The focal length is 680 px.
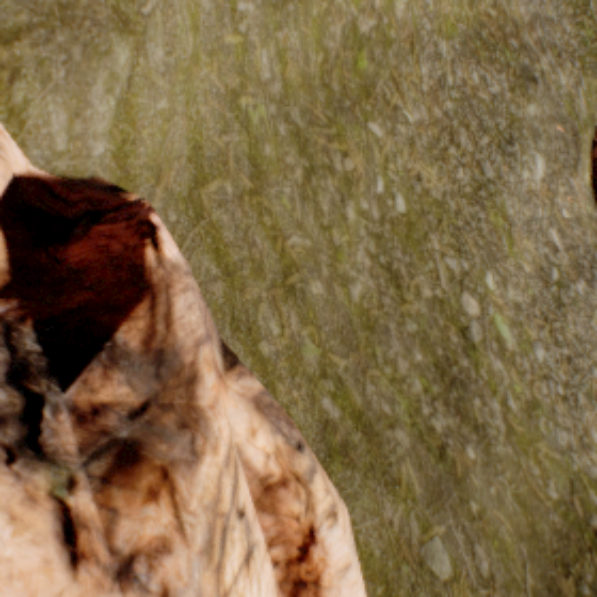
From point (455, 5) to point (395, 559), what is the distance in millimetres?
34268

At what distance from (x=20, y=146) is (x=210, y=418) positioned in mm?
6768

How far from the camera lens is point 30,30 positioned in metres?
14.1

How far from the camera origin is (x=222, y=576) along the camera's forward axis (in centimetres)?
1131

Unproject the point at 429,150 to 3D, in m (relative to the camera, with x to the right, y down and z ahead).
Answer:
(6.64, -7.49, 33.76)

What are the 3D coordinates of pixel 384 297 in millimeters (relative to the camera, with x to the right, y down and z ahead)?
(3322, -91, 25835)

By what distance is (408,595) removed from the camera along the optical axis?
62.1 feet

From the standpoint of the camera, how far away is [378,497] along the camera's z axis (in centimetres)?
2010

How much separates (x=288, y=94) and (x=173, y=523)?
17.9 meters

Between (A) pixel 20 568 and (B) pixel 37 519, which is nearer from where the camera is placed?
(A) pixel 20 568

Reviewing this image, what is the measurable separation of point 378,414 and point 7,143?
45.7ft

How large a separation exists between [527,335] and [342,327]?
50.0 feet

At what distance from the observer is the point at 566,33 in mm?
61319

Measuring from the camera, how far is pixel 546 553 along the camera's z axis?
84.4ft

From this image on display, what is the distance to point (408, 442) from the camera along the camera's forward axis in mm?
22698

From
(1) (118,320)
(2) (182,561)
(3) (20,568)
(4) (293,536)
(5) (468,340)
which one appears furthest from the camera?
(5) (468,340)

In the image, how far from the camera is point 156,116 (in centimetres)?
1724

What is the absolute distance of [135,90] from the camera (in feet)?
54.1

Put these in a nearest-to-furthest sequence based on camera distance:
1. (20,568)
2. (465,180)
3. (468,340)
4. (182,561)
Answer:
(20,568) < (182,561) < (468,340) < (465,180)

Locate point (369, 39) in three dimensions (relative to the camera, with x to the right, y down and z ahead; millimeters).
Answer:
(3328, -11916, 30635)

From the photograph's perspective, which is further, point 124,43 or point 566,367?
point 566,367

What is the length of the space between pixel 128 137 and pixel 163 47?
2.80m

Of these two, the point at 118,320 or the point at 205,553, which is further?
the point at 118,320
